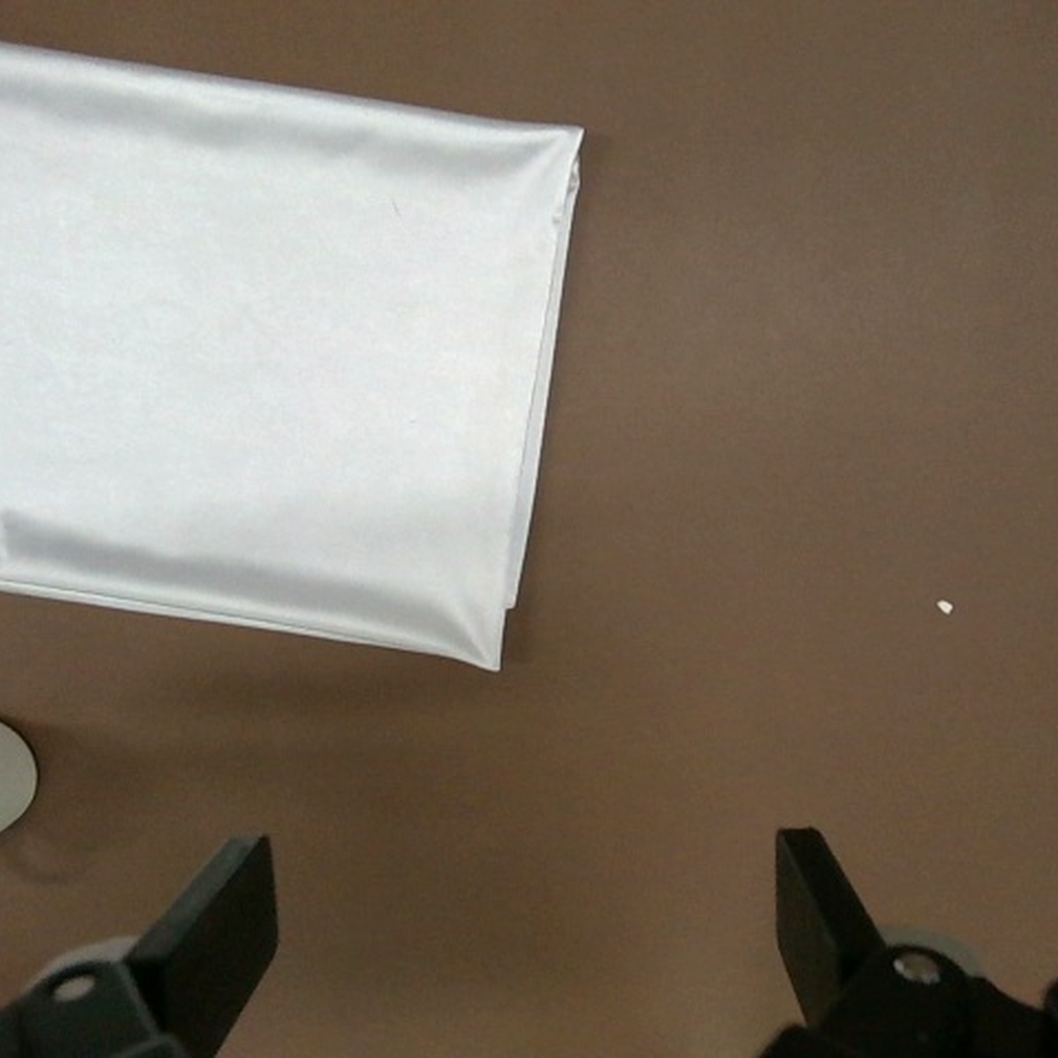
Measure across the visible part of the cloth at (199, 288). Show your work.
True span ≈ 34.9 cm
Edge pixels: (152, 610), (231, 80)
Span in the image = √((231 - 152)² + (610 - 80)²) = 536 px
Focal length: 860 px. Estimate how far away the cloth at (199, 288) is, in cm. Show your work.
Depth = focal length × true span / span in the image = 860 × 34.9 / 536 = 56.0 cm
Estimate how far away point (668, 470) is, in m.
0.567
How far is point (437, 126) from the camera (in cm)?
53.2
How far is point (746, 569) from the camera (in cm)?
57.5
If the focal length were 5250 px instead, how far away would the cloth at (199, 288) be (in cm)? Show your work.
Depth = focal length × true span / span in the image = 5250 × 34.9 / 536 = 341.8 cm
